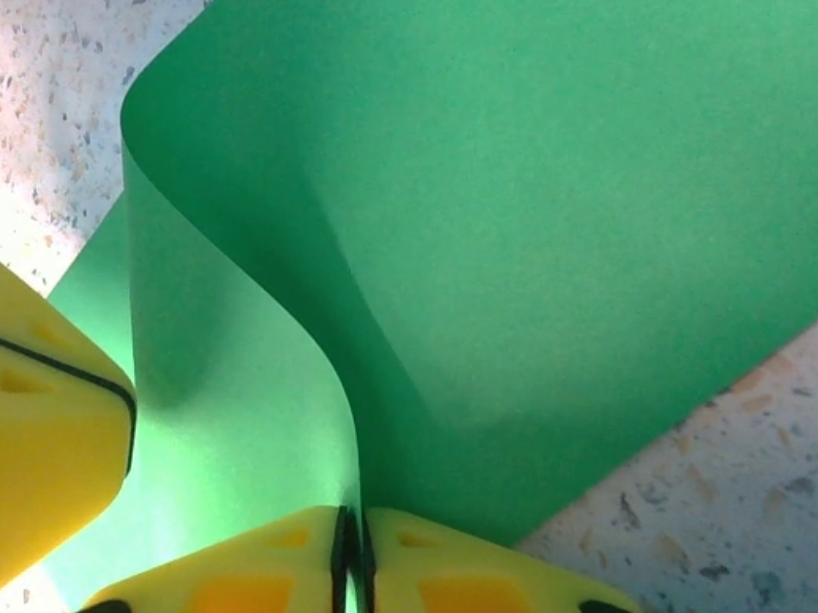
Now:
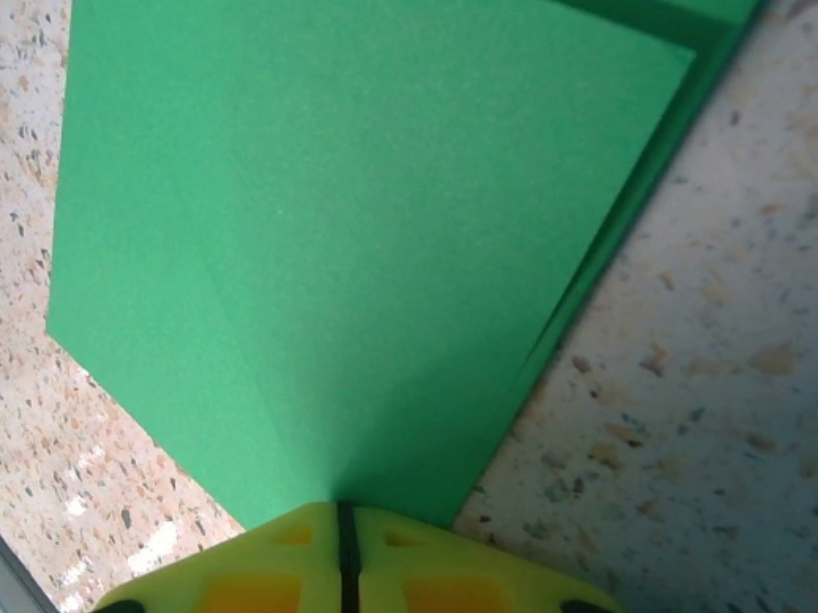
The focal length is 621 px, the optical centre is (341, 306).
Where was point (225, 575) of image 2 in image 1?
on the gripper
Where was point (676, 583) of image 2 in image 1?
out of view
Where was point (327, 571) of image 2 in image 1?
on the gripper
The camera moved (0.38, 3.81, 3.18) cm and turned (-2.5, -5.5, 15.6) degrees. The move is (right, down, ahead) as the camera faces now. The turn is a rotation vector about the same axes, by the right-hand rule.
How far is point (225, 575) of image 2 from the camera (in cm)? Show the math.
Same point in image 1: it moves with the camera, so can't triangulate
Depth by eye ≈ 6.9 cm
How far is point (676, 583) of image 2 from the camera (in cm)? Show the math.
Same point in image 1: out of view, so can't triangulate
Depth by eye ≈ 6.5 cm
